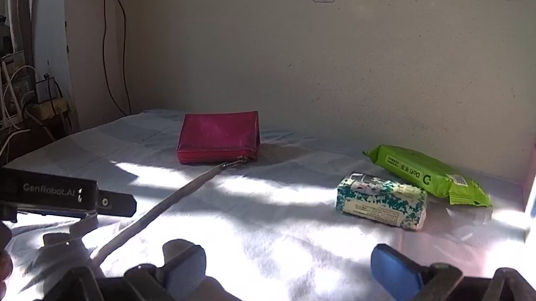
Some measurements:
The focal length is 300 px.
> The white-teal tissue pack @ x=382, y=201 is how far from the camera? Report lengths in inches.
~9.5 in
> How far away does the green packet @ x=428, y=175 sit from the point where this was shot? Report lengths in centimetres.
~26.5 cm
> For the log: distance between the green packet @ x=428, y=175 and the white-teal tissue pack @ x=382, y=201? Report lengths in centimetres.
~6.3 cm
